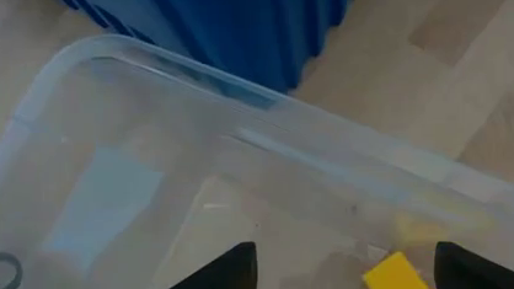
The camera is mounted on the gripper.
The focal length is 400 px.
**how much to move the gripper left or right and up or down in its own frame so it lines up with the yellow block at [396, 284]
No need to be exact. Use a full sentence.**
The alignment correction needed for the yellow block at [396, 284] in the gripper's frame is 4 cm to the right and 9 cm down.

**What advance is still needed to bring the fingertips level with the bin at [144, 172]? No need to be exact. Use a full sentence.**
The remaining forward travel before the fingers are even with the bin at [144, 172] is 20 cm.

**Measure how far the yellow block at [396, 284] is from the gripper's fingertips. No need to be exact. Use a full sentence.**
From the end effector fingertips to the yellow block at [396, 284] it is 15 cm.

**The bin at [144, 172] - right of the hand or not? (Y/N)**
N

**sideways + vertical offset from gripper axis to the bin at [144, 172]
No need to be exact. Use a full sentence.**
In the end effector's frame, pointing the fingers straight at the bin at [144, 172] calls for a shift of 14 cm to the left and 4 cm down.

